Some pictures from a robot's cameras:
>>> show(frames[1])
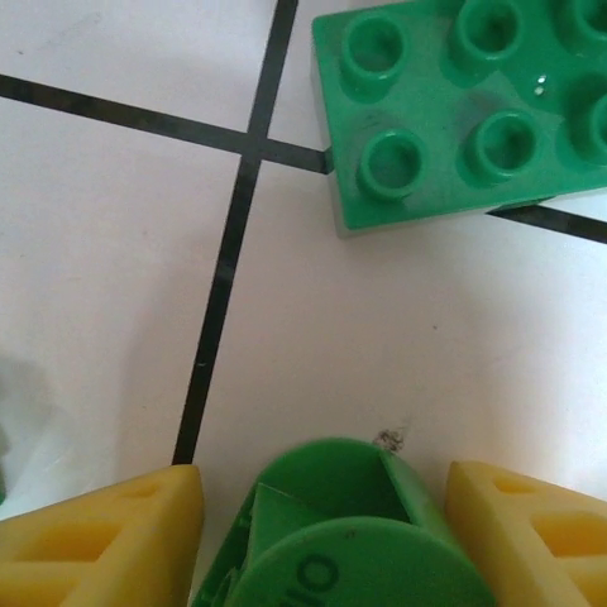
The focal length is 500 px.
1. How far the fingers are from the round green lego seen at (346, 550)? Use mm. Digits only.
31
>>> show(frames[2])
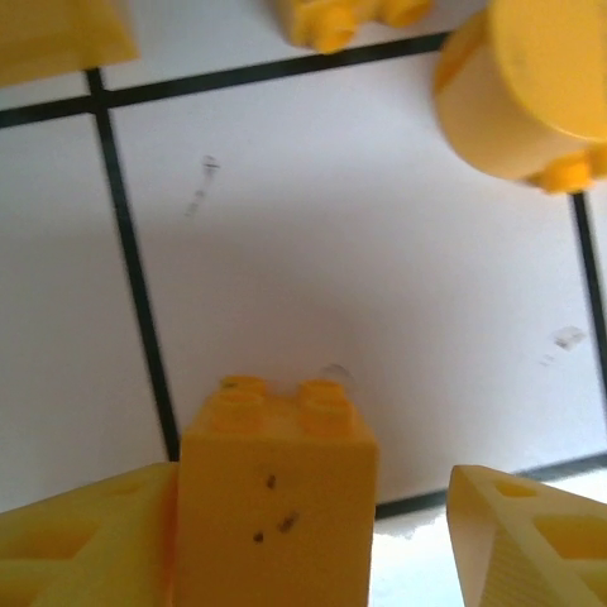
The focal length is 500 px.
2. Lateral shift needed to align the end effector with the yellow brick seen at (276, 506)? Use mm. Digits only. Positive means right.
-7
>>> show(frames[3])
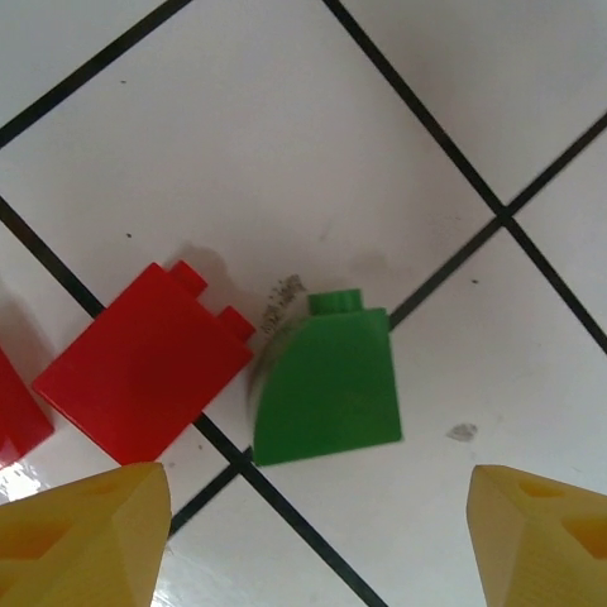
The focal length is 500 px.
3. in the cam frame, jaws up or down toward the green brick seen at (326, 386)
up
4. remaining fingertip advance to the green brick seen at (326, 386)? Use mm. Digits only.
17
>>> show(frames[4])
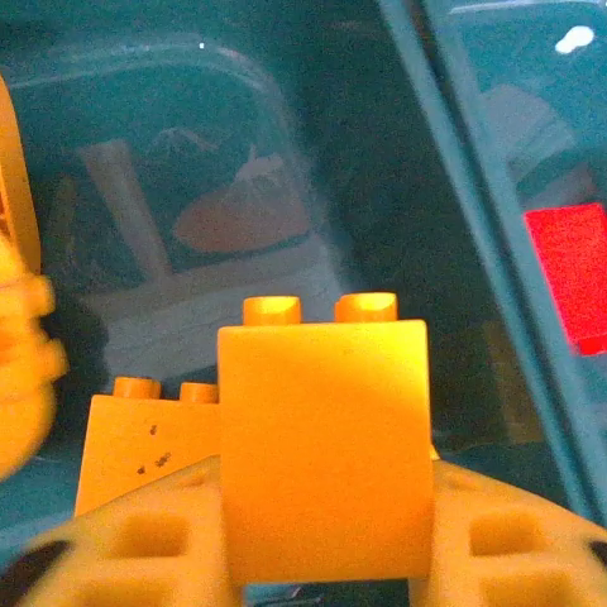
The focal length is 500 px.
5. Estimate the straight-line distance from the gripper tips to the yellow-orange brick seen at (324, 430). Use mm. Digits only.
23
